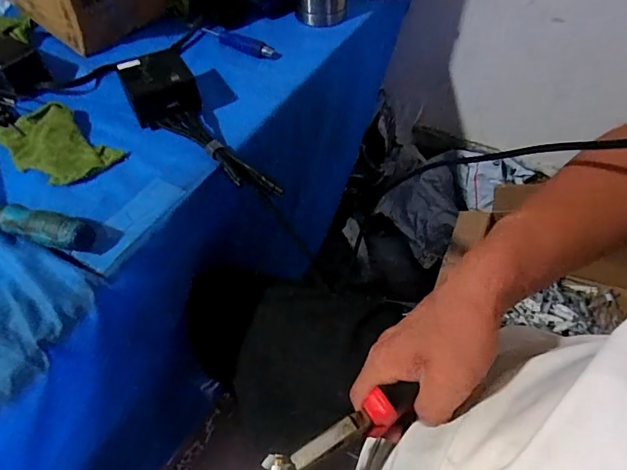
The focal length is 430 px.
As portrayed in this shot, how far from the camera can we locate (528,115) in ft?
2.847

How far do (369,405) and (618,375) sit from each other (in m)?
0.138

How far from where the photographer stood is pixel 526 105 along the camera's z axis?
2.806ft

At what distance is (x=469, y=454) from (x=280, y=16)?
618mm

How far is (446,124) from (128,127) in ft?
2.338

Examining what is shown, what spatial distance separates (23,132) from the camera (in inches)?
19.33

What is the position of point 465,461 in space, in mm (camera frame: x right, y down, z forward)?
(90, 134, 257)

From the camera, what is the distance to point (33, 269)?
370 mm

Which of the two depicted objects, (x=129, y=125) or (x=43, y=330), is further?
(x=129, y=125)

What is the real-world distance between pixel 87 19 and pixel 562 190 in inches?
23.32

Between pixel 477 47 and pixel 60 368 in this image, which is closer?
pixel 60 368

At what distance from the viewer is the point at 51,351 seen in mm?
344

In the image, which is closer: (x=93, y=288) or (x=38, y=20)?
(x=93, y=288)

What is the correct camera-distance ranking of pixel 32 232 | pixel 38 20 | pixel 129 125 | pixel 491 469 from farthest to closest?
pixel 38 20, pixel 129 125, pixel 32 232, pixel 491 469

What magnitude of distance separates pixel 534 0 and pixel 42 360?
85.6 cm

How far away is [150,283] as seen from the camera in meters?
0.445

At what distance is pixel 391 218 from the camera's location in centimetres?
100.8

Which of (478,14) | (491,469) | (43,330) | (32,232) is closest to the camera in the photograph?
(491,469)

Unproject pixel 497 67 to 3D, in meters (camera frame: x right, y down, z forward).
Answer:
(0.350, -0.319, 0.823)

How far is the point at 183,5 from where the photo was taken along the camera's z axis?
25.51 inches

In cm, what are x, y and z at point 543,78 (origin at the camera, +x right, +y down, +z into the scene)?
(43.2, -29.3, 80.9)

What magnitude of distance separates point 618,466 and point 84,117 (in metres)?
0.570

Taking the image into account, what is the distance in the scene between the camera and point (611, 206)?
311mm
